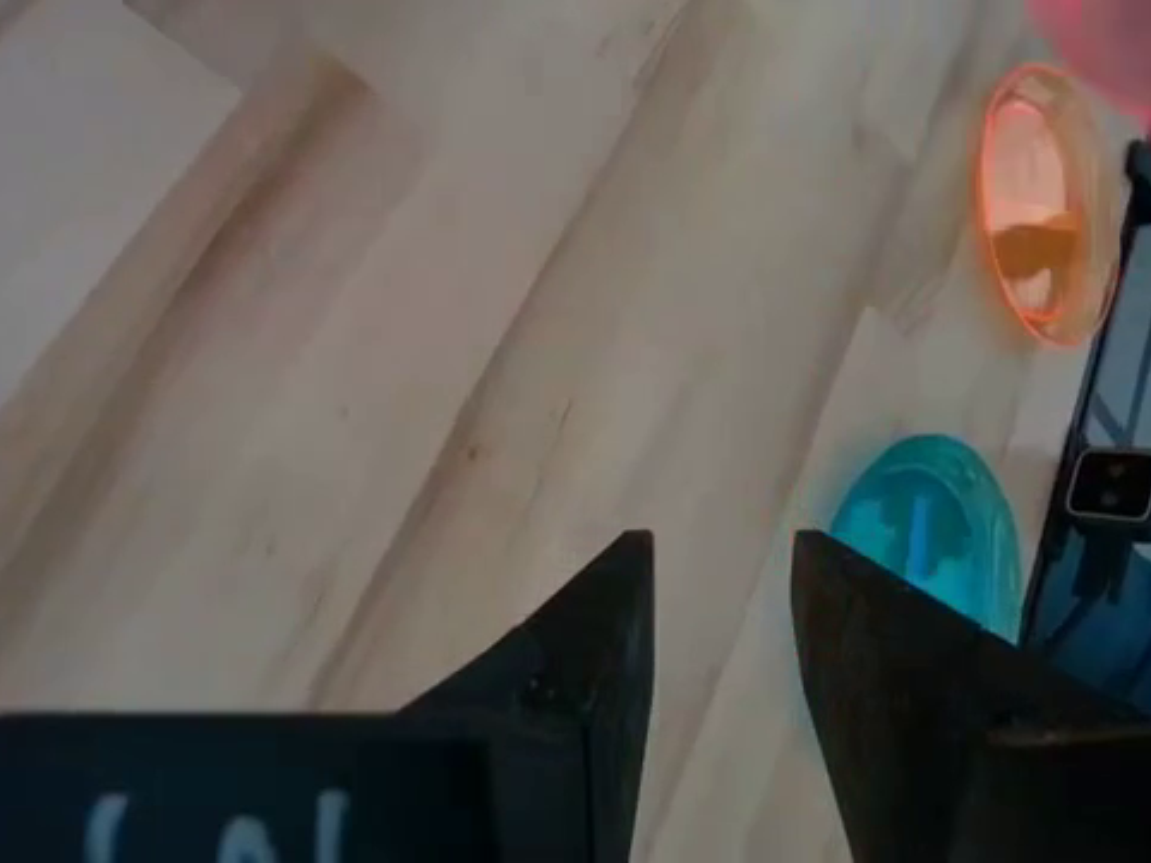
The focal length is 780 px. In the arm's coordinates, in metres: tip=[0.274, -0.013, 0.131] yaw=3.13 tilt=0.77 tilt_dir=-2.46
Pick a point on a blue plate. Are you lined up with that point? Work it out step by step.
Blue plate: pixel (924, 516)
Going straight down, the gripper lands at: (401, 552)
Error right in the picture: about 0.249 m
Error up in the picture: about 0.013 m
Picture right, in the arm's axes = (cos(yaw), sin(yaw)) = (cos(3.13), sin(3.13)) = (-1.000, 0.012)
Picture up, in the arm's axes = (-sin(yaw), cos(yaw)) = (-0.012, -1.000)
Move = error right * picture right + error up * picture up = 0.249 * (-1.000, 0.012) + 0.013 * (-0.012, -1.000) = (-0.249, -0.010) m
New position = tip + move = (0.274, -0.013) + (-0.249, -0.010) = (0.025, -0.023) m
Length of the move = sqrt((-0.249)^2 + (-0.010)^2) = 0.249 m
Lined up (within 0.02 m)? 0.249 >= 0.02, so no
